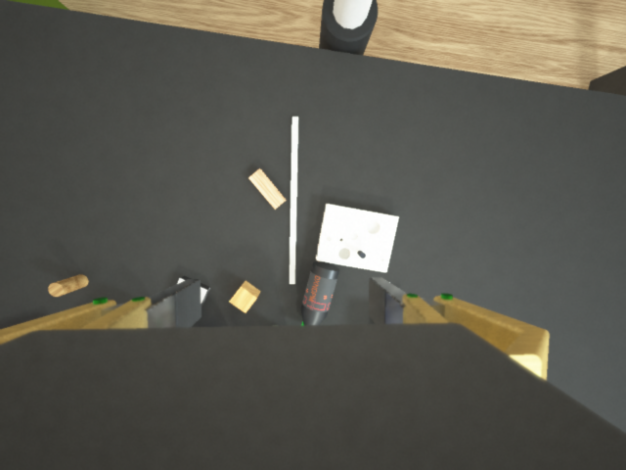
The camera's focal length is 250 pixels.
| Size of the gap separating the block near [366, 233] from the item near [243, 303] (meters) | 0.122 meters |
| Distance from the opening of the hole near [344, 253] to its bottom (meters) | 0.015 meters |
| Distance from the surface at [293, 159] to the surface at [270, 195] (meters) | 0.076 meters |
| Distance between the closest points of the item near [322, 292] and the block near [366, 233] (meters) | 0.005 meters |
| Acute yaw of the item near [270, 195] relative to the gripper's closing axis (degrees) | 51° |
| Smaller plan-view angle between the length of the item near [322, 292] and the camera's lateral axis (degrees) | 75° |
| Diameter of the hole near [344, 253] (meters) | 0.022 meters |
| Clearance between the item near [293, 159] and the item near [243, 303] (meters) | 0.056 meters |
